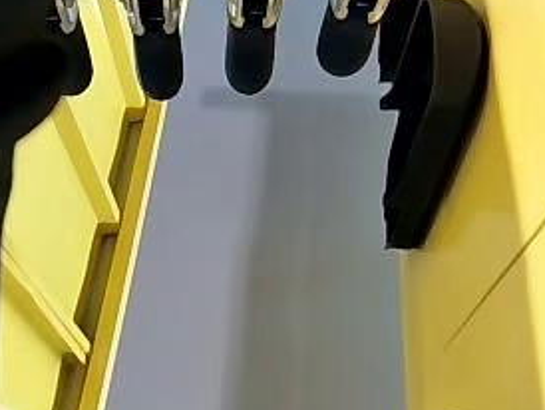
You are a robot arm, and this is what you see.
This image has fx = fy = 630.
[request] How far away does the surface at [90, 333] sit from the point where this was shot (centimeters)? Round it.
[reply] 68 centimeters
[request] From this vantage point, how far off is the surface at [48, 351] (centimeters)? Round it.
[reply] 61 centimeters
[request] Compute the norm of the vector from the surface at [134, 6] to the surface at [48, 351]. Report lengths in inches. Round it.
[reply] 20 inches
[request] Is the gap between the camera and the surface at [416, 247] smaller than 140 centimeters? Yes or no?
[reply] yes
